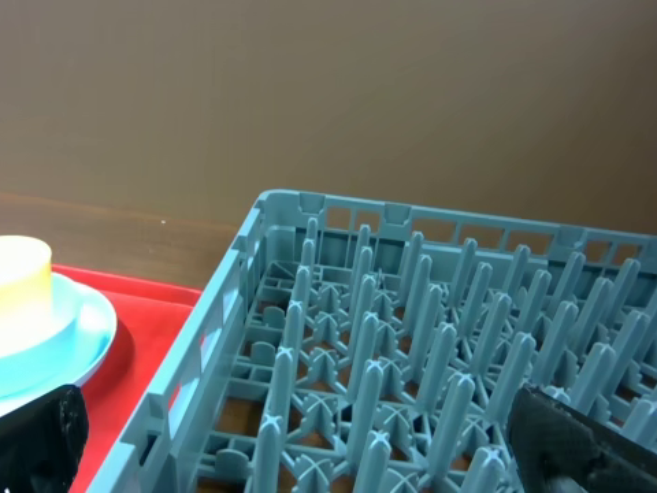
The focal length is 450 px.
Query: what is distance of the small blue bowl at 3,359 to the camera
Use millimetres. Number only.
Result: 277
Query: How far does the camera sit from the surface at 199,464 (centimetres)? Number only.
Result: 26.5
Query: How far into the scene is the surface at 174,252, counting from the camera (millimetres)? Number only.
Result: 541
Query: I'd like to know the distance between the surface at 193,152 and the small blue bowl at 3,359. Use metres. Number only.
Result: 0.376
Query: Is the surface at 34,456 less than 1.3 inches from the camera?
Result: no
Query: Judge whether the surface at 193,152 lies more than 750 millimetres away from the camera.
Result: no
